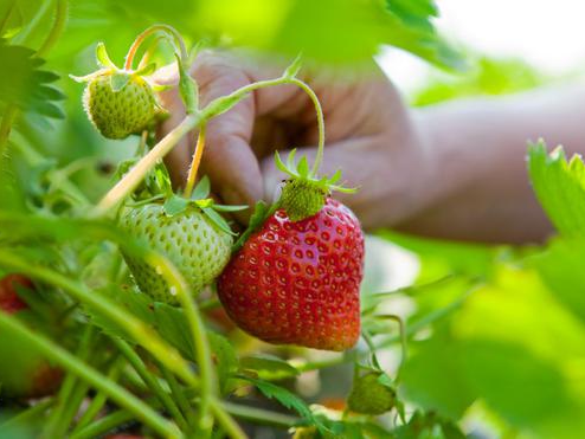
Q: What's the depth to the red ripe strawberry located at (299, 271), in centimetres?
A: Depth: 37.5 centimetres.
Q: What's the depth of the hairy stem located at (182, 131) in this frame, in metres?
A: 0.314 metres or so.
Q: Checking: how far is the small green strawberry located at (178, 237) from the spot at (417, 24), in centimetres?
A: Estimated: 7.9 centimetres.
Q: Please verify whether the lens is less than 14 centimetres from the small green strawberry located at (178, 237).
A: No.
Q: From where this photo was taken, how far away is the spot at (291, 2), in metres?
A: Estimated at 0.220 metres.
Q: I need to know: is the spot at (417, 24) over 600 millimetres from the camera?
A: No.
